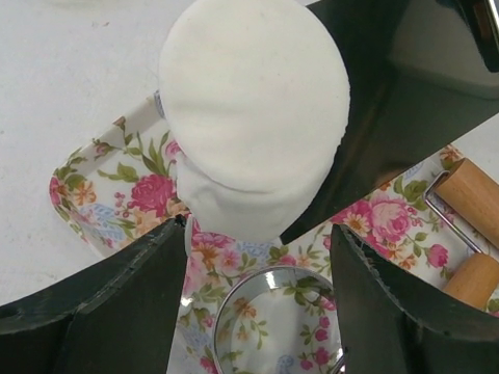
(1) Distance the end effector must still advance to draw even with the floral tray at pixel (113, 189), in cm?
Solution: around 8.6cm
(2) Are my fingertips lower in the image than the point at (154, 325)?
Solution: no
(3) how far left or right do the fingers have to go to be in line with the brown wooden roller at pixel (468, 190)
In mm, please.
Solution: 128mm to the right
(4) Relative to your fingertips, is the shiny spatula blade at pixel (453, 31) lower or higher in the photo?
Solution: higher
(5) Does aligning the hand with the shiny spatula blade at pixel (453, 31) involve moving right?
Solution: yes
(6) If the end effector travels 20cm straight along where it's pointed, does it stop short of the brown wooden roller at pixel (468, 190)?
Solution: no
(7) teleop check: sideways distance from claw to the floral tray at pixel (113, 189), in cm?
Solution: 9.2cm to the left
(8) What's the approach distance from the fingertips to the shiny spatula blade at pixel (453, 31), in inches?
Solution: around 3.2in
